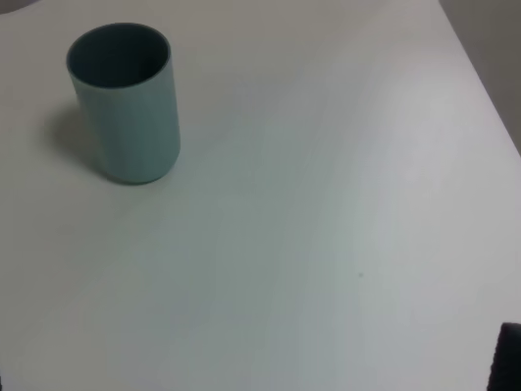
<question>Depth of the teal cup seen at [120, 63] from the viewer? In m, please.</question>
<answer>0.430 m</answer>
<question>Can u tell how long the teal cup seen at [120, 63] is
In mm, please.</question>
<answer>113 mm</answer>
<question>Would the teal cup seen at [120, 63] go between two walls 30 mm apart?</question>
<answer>No</answer>
